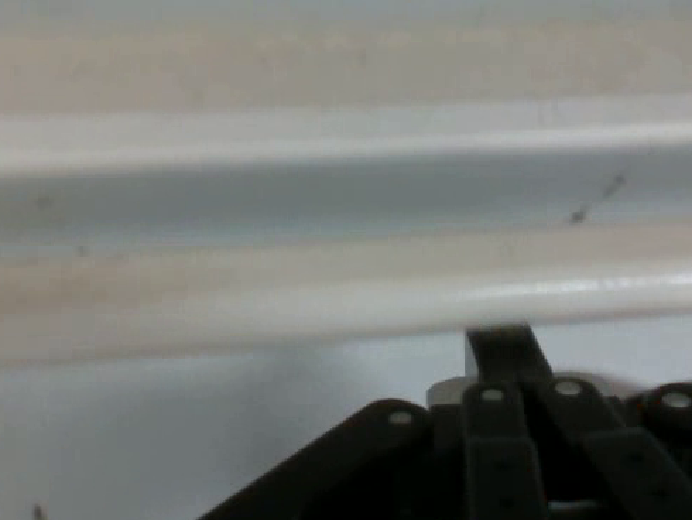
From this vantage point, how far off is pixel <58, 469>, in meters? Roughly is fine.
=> 0.26 m
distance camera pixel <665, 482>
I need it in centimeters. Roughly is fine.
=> 11 cm
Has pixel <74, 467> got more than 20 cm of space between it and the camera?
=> yes
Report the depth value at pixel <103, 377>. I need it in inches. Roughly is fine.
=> 11 in
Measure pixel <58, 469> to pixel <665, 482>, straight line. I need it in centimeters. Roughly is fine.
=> 20 cm
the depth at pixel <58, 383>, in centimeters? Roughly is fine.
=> 27 cm
